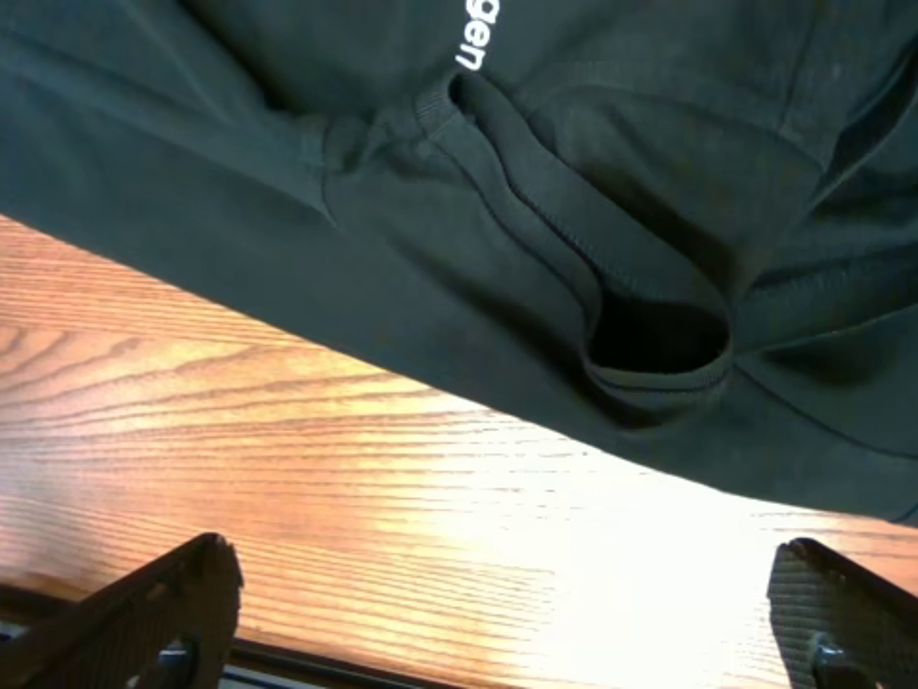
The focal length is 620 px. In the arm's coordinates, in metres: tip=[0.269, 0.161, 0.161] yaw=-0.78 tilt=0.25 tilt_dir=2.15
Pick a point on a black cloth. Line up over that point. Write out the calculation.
Black cloth: at (609, 228)
Where the gripper would land: (598, 303)
Error right in the picture ≈ 0.002 m
Error up in the picture ≈ 0.026 m
Picture right, in the arm's axes = (cos(yaw), sin(yaw)) = (cos(-0.78), sin(-0.78)) = (0.711, -0.703)
Picture up, in the arm's axes = (-sin(yaw), cos(yaw)) = (0.703, 0.711)
Move = error right × picture right + error up × picture up = 0.002 × (0.711, -0.703) + 0.026 × (0.703, 0.711) = (0.020, 0.017) m
Goal = tip + move = (0.269, 0.161) + (0.020, 0.017) = (0.289, 0.178) m
Length of the move = √(0.020² + 0.017²) = 0.026 m
Already lined up (within 0.02 m)? 0.026 ≥ 0.02, so no
